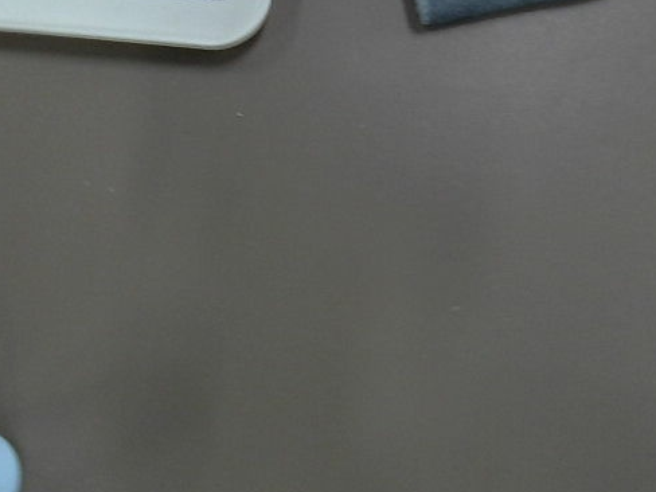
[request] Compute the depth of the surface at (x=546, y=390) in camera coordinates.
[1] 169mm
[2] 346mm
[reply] 2
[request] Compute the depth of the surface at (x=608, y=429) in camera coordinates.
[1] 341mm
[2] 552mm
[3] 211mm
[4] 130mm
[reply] 1
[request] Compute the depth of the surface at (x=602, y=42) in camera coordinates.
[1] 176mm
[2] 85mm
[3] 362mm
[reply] 3
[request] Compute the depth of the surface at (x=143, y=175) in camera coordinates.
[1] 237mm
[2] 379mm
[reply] 2
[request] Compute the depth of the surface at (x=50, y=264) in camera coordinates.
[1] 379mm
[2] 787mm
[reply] 1
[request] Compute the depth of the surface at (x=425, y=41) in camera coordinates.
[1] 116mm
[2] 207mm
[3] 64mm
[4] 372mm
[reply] 4
